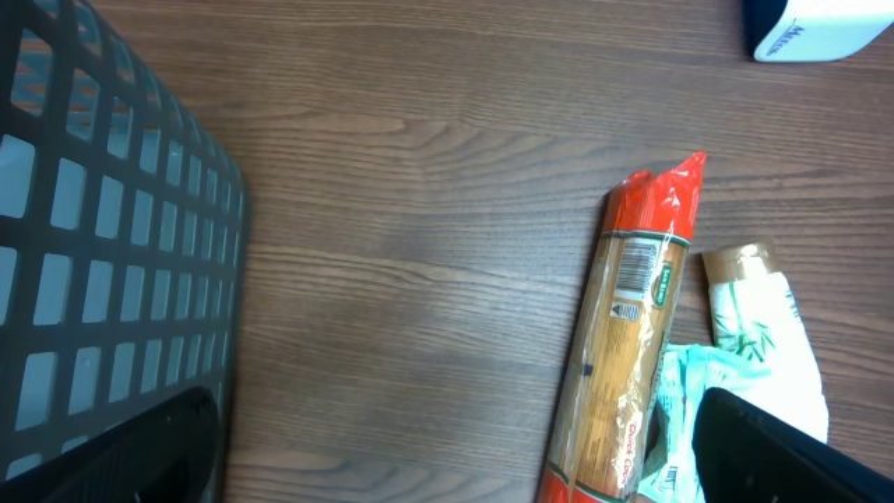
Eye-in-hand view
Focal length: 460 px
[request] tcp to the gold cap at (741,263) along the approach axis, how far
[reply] Approx. 0.231 m.
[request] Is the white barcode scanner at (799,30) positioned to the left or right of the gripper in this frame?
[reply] Right.
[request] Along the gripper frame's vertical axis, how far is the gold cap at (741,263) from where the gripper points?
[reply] 0.084 m down.
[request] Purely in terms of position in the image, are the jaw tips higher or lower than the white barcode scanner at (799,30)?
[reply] Lower.
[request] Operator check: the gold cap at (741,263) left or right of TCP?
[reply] Right.
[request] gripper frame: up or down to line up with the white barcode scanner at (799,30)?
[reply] Up.
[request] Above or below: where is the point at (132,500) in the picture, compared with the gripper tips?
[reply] Below.
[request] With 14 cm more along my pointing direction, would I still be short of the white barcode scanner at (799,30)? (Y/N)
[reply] Y.
